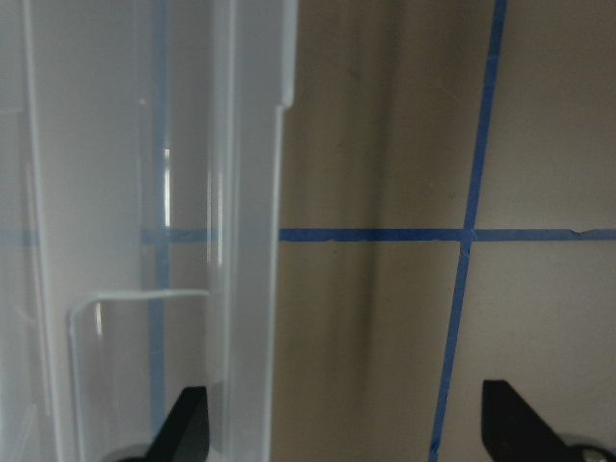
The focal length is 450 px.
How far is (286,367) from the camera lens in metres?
0.347

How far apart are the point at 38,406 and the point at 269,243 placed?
19.2 centimetres

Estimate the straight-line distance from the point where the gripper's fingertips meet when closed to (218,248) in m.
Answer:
0.175

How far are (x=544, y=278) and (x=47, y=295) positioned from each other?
1.269 feet

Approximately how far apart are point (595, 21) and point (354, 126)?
21.0cm

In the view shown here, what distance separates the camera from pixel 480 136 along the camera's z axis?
0.341 m

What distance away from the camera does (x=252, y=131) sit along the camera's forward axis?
0.298 m

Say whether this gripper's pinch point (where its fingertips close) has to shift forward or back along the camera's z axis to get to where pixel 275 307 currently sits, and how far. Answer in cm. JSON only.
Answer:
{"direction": "forward", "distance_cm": 17.3}

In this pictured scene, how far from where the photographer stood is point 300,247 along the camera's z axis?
32.6 centimetres

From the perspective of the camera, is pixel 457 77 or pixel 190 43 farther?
pixel 457 77

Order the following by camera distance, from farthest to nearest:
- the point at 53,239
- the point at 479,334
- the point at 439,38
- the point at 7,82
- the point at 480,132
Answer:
the point at 479,334 > the point at 480,132 > the point at 439,38 > the point at 53,239 > the point at 7,82

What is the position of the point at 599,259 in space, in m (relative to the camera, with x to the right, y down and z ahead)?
(0.259, 0.025, 0.400)

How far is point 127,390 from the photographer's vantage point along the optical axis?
1.049 feet

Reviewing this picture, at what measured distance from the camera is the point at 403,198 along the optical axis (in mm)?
338

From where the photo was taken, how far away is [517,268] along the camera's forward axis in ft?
1.245

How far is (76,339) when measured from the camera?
0.302 metres

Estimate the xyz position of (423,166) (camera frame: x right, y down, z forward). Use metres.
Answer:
(0.085, -0.049, 0.335)

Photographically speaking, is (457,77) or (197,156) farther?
(457,77)

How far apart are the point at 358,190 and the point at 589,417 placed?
349 millimetres

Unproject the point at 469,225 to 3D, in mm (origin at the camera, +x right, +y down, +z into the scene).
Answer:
(127, -4, 358)

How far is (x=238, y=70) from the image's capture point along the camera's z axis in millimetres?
287

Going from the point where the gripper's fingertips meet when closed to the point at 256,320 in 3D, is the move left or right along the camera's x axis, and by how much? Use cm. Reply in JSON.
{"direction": "left", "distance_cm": 5.1}

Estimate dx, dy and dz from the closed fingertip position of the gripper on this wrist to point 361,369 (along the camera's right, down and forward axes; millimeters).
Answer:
(30, 55, 204)

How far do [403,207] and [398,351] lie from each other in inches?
4.78

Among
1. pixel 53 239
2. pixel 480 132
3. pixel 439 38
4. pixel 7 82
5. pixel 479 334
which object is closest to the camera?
pixel 7 82

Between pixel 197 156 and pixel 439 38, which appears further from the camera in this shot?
pixel 439 38

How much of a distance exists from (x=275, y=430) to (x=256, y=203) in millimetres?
186
